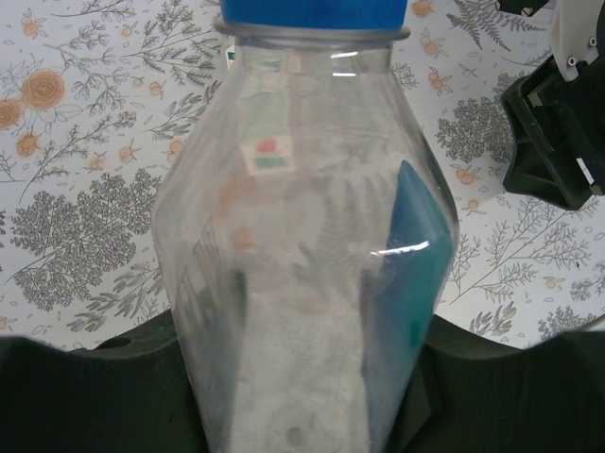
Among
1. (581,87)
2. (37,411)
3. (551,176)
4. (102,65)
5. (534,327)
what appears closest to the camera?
(37,411)

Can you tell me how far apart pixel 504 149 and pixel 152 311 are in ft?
1.156

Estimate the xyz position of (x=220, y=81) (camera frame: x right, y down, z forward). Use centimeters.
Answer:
(-7.5, -13.9, 35.2)

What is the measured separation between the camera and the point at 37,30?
359 mm

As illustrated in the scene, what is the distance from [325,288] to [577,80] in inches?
9.98

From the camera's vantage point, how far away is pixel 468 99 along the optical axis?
0.350 m

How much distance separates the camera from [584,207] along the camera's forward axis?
336 mm

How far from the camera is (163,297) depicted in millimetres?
323

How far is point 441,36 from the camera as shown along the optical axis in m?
0.360

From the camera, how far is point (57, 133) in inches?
13.56

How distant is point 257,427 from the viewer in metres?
0.059

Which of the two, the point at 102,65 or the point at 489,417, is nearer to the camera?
the point at 489,417

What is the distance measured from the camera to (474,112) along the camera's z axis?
1.144 feet

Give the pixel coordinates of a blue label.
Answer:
[411, 274]

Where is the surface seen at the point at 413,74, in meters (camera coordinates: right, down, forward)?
(0.110, -0.148, 0.354)

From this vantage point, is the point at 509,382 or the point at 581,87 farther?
the point at 581,87

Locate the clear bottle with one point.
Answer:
(302, 283)

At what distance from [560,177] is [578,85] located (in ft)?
0.208

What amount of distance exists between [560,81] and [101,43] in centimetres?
38.8
